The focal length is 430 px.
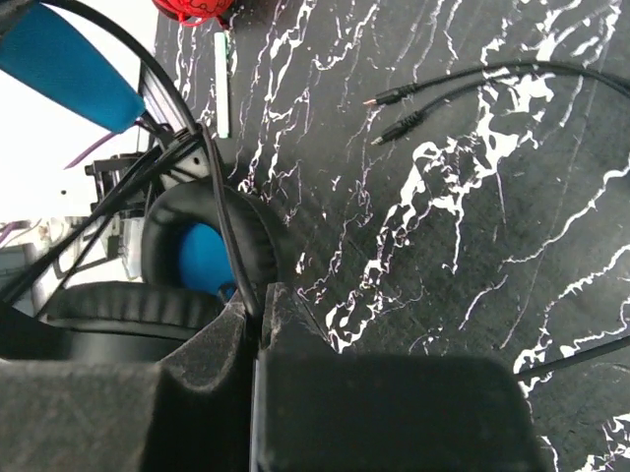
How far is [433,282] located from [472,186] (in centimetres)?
7.5

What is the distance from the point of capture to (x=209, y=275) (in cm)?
25.9

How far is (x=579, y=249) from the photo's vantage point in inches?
9.20

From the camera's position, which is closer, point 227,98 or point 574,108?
point 574,108

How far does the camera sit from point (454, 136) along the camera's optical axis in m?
0.28

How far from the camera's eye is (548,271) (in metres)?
0.25

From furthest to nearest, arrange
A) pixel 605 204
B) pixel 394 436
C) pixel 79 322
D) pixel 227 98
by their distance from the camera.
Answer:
pixel 227 98 → pixel 605 204 → pixel 79 322 → pixel 394 436

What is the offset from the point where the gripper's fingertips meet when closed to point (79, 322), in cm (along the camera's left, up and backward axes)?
(8.8, -2.0, -3.5)

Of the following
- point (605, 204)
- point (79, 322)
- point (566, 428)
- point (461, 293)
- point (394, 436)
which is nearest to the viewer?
point (394, 436)

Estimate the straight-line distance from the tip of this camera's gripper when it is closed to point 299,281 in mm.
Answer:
301

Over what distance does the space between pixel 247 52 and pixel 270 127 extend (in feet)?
0.31

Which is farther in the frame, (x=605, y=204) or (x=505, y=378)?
(x=605, y=204)

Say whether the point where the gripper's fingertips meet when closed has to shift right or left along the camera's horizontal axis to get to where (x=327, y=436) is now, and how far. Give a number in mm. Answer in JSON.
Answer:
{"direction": "right", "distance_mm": 19}

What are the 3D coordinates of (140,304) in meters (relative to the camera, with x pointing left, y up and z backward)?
(0.081, -0.032, -0.193)

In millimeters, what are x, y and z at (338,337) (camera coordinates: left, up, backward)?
(-21, -97, -406)

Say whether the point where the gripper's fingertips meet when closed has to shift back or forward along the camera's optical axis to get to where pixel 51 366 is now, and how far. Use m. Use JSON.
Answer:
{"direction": "back", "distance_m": 0.117}

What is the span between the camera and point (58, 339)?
179 millimetres

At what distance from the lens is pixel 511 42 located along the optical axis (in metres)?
0.25

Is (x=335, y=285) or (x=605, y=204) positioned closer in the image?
(x=605, y=204)

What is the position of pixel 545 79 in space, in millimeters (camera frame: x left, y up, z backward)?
(-123, 84, -237)

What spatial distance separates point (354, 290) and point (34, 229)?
1.41 metres

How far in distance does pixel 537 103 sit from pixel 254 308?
0.21 m

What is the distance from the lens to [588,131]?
0.22 meters

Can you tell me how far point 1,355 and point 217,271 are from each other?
120 mm

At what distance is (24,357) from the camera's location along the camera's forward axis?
0.17 metres

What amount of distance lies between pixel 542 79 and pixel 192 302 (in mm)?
219

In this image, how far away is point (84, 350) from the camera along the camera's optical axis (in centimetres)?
18.1
